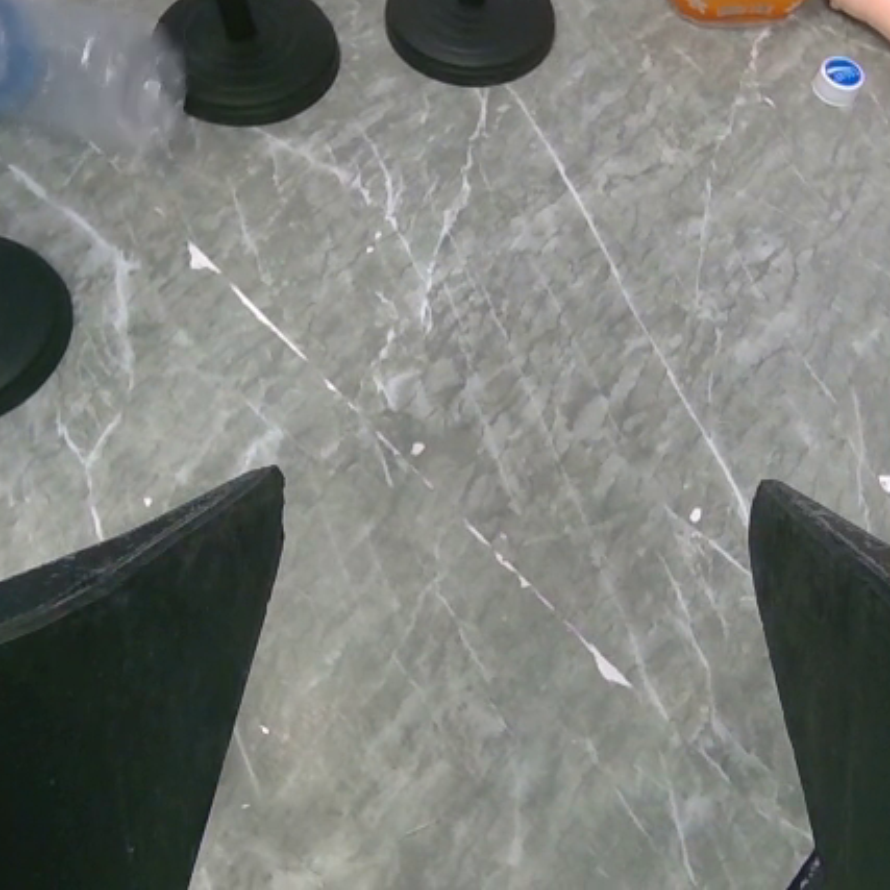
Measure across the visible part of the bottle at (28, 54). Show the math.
Physical size ≈ 6.2 cm
Edge pixels: (12, 119), (42, 2)
Size in pixels = √((42 - 12)² + (119 - 2)²) = 121 px
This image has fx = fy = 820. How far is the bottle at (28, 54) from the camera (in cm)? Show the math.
Depth = focal length × physical size / size in pixels = 820 × 6.2 / 121 = 42.0 cm
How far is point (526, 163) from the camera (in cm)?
49.0
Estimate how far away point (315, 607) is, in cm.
37.0
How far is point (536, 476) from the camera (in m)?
0.41
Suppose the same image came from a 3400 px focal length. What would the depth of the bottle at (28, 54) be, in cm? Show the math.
Depth = focal length × physical size / size in pixels = 3400 × 6.2 / 121 = 174.2 cm
